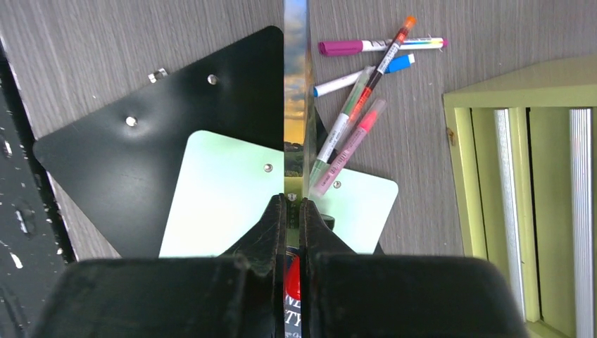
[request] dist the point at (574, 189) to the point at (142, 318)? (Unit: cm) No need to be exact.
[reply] Around 31 cm.
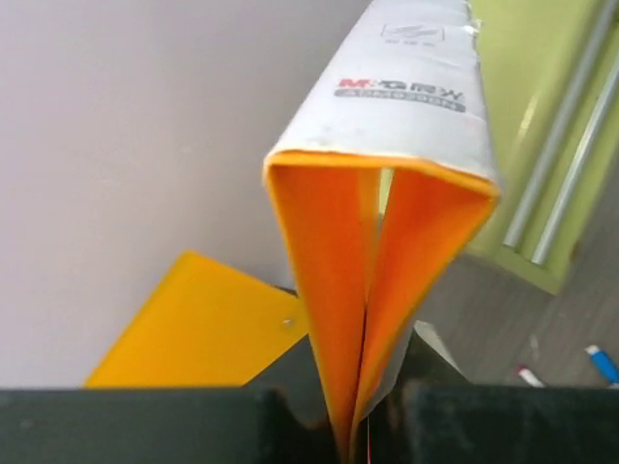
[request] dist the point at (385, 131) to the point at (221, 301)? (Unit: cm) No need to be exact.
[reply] Around 41 cm.
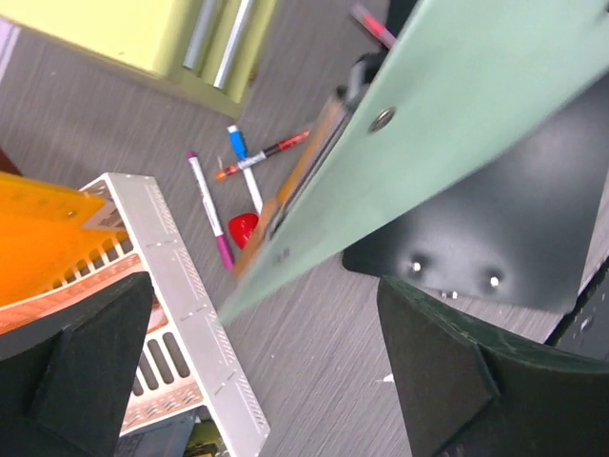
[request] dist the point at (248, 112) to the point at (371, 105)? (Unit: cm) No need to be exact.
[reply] Around 38 cm.
